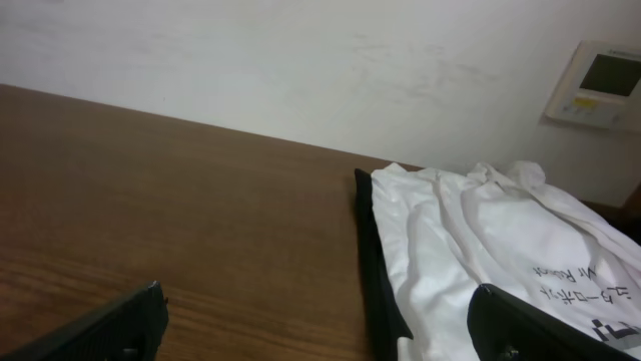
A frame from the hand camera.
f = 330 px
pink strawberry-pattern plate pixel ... not visible
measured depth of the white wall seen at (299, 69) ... 56.8 centimetres
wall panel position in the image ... (598, 82)
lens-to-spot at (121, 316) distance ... 7.3 centimetres
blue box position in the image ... no blue box visible
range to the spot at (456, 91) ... 55.4 centimetres
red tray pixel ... red tray not found
